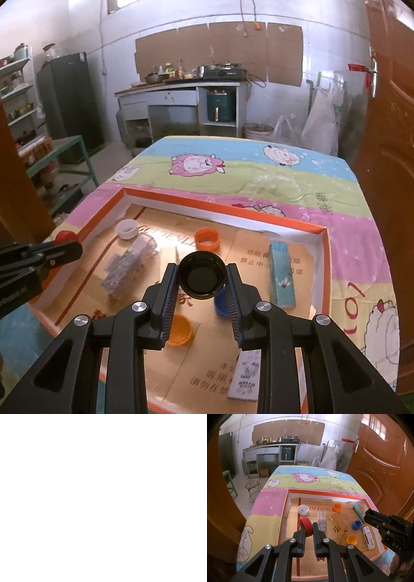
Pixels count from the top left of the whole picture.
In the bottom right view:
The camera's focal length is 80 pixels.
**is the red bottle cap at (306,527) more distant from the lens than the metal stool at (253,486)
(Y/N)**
N

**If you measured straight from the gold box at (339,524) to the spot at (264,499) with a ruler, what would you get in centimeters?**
Approx. 23.0cm

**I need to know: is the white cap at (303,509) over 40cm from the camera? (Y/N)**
N

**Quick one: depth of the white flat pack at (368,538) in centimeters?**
Approx. 16.7cm

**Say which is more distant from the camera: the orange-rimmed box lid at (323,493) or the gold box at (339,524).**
The orange-rimmed box lid

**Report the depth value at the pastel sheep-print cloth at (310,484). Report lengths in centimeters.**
Approx. 33.3cm

